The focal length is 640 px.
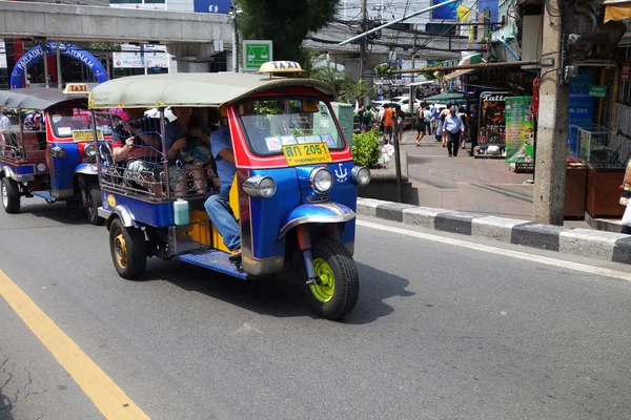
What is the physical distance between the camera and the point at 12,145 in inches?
427

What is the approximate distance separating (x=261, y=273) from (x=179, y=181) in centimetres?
151

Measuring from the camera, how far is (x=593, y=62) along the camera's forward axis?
11828 mm

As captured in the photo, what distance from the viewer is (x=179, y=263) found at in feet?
23.9

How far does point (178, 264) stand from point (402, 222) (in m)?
3.66

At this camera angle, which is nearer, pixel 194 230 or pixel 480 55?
pixel 194 230

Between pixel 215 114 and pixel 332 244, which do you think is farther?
pixel 215 114

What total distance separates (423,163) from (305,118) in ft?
39.4

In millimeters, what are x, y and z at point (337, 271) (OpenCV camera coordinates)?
(167, 475, 4977)

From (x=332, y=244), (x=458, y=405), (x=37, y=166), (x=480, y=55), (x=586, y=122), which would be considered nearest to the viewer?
(x=458, y=405)

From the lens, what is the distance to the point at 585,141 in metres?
10.5

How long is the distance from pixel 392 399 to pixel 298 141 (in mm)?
2389

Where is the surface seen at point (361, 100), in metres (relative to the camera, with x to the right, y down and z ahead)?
(2.27, -5.45, 31.97)

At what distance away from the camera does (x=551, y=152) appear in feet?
27.6

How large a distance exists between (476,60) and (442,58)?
33644 mm

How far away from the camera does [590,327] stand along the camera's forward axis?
16.6 feet

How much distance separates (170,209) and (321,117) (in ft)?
5.45

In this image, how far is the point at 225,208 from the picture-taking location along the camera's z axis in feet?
18.7

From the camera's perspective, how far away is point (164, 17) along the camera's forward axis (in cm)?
2991

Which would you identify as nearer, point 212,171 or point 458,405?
point 458,405

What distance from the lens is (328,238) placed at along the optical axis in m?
5.24

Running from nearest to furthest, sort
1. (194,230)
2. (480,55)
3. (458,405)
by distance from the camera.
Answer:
(458,405) → (194,230) → (480,55)

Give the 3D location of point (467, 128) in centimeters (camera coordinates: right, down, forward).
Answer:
(548, -294, 2325)
